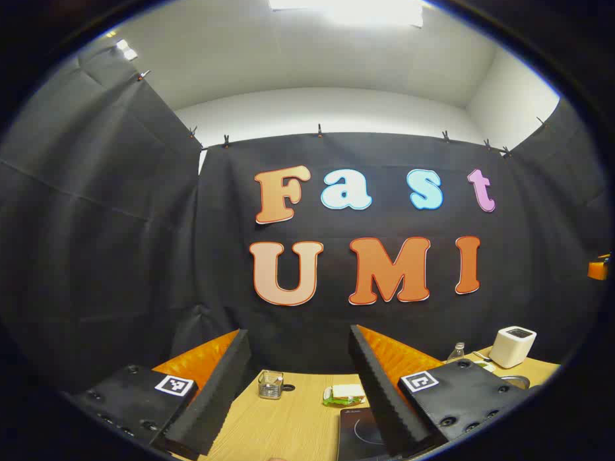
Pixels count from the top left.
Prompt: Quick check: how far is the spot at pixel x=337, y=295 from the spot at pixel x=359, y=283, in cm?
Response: Around 10.2 centimeters.

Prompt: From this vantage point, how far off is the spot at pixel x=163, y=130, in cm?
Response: Maybe 63.1 centimeters.

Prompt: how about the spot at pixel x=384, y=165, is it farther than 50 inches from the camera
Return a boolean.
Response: False

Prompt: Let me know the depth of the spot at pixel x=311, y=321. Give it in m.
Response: That's 0.783 meters.

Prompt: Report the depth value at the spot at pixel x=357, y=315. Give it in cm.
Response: The spot at pixel x=357, y=315 sits about 76.3 centimeters away.

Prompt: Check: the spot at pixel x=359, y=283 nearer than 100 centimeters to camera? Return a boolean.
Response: True

